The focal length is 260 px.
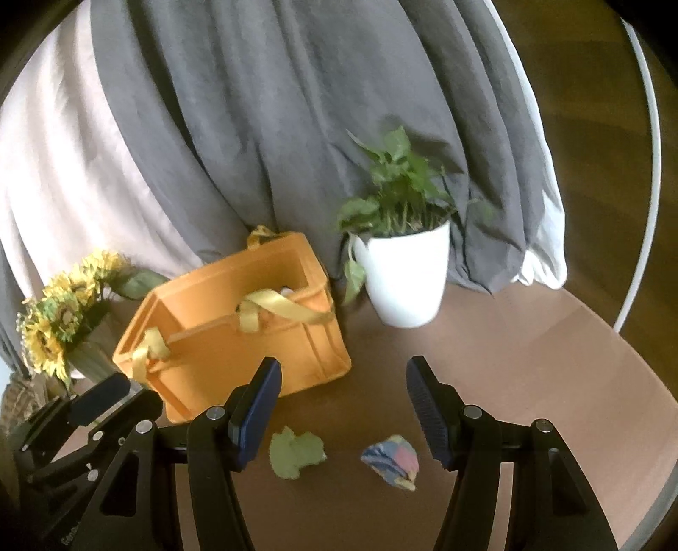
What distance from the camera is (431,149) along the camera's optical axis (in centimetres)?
33.4

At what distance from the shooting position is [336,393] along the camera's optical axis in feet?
1.016

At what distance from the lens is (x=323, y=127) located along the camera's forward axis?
376mm

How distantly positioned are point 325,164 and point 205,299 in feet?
0.952

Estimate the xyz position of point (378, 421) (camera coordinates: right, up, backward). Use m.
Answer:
(0.040, -0.147, -0.265)

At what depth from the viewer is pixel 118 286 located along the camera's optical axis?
0.338 m

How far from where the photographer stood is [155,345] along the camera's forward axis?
221 mm

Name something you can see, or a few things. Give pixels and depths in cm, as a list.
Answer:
- green plant (403, 276): 31.7 cm
- orange storage box (237, 339): 25.7 cm
- small green soft toy (297, 456): 21.7 cm

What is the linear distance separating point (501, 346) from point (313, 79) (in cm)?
50.1

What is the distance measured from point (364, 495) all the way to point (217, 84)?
1.842 feet

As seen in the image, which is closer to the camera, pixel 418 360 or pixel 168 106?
pixel 418 360

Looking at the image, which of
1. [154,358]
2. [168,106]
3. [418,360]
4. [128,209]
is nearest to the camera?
[418,360]

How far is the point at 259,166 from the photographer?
0.377 m

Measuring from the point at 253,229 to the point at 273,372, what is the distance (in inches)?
14.80

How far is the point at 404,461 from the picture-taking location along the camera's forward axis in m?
0.191

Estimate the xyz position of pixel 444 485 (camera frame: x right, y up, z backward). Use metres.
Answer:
(0.098, -0.188, -0.185)

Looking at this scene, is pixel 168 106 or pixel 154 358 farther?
pixel 168 106

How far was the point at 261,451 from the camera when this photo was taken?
0.831 feet
